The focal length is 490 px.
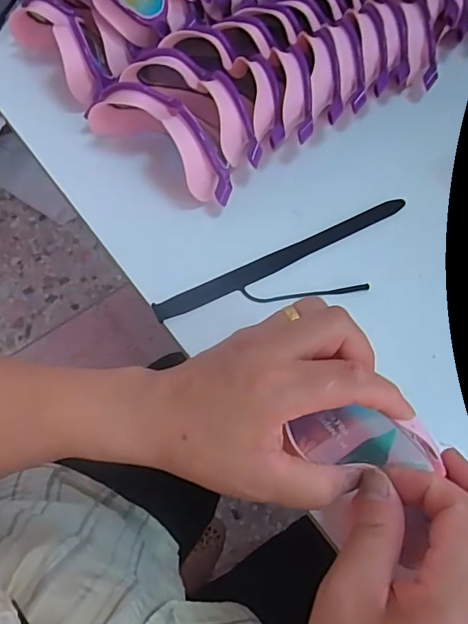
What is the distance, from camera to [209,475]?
0.825 ft

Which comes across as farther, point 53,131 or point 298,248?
point 53,131

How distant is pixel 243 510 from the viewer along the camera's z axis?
3.135 feet

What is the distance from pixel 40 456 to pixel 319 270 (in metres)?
0.225

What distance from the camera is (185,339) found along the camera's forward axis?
354mm

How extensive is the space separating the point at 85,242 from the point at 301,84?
98.3 cm

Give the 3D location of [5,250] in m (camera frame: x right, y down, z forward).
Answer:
(-0.592, -0.161, 1.263)

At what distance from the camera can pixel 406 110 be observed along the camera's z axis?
0.438 metres

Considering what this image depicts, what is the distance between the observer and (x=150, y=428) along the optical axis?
0.256 m

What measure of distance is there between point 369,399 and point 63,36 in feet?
1.328

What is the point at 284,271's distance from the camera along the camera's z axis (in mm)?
366

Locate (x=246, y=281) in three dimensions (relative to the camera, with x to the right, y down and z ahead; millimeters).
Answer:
(9, -23, 362)

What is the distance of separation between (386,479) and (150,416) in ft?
0.405

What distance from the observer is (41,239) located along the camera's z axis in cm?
126.7

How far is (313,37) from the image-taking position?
388mm

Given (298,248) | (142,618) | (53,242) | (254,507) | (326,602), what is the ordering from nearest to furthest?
(326,602), (142,618), (298,248), (254,507), (53,242)

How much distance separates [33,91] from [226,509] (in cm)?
79.5

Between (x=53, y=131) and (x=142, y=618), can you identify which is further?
(x=53, y=131)

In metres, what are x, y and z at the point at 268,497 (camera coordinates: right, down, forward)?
(0.017, 0.094, 0.246)

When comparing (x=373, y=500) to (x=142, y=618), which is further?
(x=142, y=618)

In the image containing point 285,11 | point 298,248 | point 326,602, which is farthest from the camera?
point 285,11

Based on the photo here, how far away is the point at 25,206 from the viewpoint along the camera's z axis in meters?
1.312

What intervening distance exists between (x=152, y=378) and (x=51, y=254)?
1.087m
